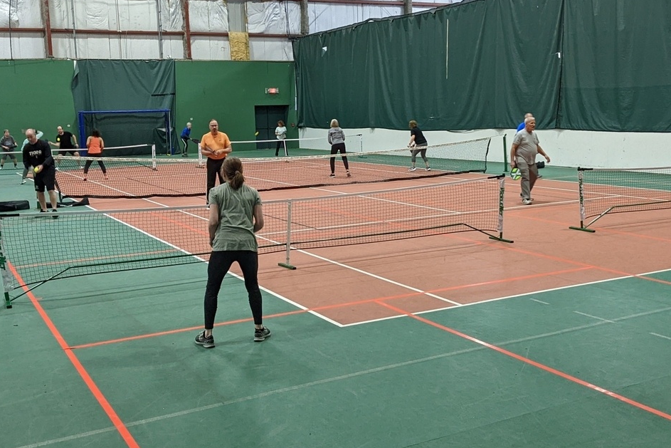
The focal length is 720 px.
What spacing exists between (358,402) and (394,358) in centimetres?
103

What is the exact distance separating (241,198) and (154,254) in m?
5.07

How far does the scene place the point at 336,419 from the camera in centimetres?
538

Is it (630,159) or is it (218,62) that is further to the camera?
(218,62)

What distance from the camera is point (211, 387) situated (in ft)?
19.8

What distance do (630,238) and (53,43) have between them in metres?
30.5

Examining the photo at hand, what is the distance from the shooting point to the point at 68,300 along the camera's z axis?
29.2 ft

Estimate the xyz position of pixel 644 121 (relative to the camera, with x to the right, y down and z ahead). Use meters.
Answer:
(9.79, -3.25, 22.66)

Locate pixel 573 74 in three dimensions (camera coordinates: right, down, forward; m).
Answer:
(8.27, -5.20, 25.00)

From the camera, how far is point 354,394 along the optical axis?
19.2 ft

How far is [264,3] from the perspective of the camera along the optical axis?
38.5 m

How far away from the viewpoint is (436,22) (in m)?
31.0

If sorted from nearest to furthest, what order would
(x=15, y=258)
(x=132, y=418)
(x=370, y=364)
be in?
(x=132, y=418)
(x=370, y=364)
(x=15, y=258)

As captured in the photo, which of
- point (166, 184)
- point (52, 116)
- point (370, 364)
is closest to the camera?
point (370, 364)

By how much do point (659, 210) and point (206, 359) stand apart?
11.6 metres

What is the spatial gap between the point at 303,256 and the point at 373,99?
25.2 metres

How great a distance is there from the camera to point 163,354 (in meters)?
6.87

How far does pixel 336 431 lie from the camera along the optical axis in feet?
17.0

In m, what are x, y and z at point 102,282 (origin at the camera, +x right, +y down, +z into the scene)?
(-3.12, 0.78, 9.80)

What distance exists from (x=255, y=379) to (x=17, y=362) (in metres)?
2.31

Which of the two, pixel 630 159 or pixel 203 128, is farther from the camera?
pixel 203 128

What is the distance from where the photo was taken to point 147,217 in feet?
51.6

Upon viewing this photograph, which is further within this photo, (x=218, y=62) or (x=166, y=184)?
(x=218, y=62)
